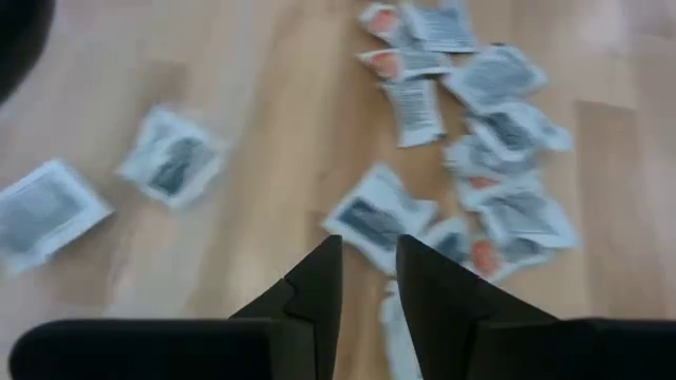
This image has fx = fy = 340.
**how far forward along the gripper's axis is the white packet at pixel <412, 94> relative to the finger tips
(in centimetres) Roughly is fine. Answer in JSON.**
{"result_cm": 14}

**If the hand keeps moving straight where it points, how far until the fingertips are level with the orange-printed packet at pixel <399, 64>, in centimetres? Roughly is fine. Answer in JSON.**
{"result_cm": 15}

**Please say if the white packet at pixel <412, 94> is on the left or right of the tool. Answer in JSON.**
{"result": "right"}

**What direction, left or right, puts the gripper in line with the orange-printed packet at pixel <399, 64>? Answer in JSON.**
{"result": "right"}

